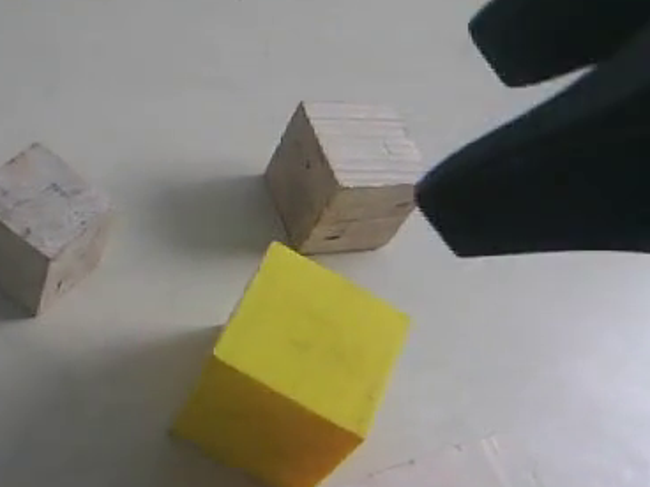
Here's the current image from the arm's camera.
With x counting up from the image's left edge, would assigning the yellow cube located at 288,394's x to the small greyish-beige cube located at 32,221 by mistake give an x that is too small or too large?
too large
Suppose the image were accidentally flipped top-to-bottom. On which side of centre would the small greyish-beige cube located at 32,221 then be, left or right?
left
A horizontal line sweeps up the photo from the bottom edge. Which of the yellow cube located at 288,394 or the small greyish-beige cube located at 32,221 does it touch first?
the yellow cube
